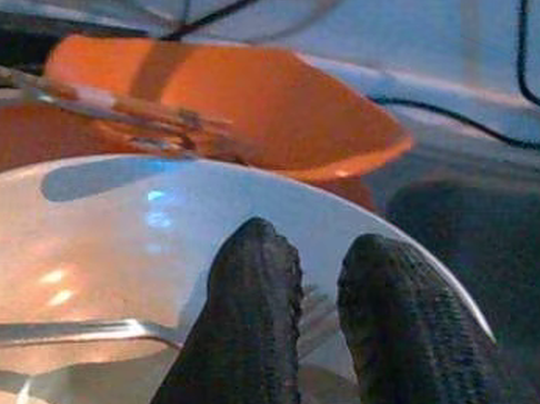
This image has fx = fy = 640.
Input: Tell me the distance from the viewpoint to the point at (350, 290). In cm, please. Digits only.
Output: 9.0
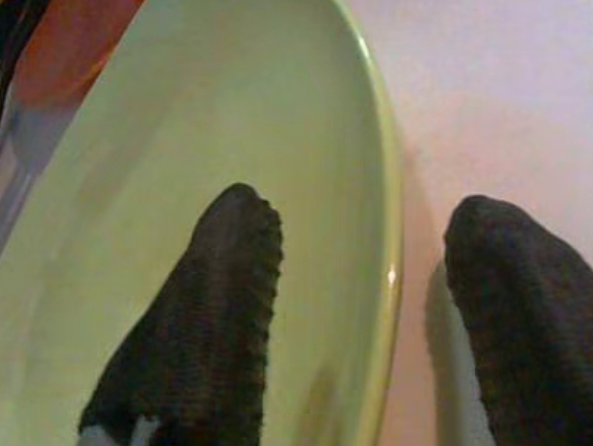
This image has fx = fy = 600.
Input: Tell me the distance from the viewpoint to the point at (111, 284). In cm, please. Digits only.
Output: 21.4
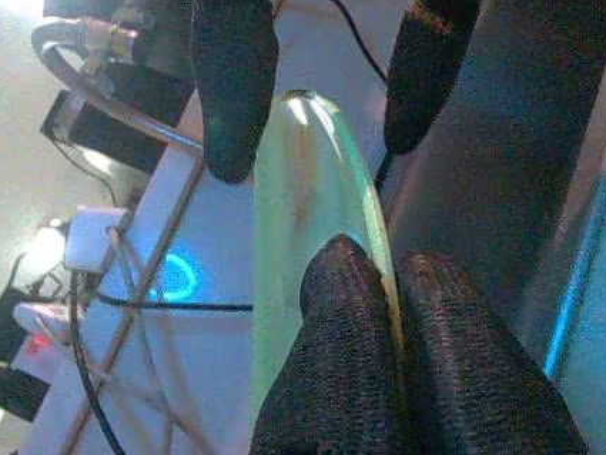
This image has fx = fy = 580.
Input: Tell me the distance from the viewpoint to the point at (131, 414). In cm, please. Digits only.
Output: 56.1
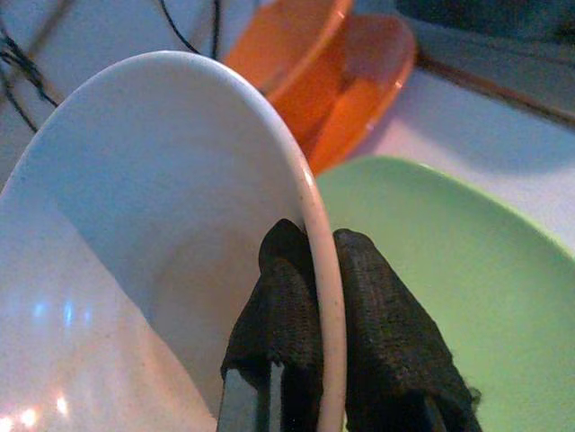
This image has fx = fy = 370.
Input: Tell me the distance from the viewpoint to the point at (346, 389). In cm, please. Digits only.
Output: 6.3
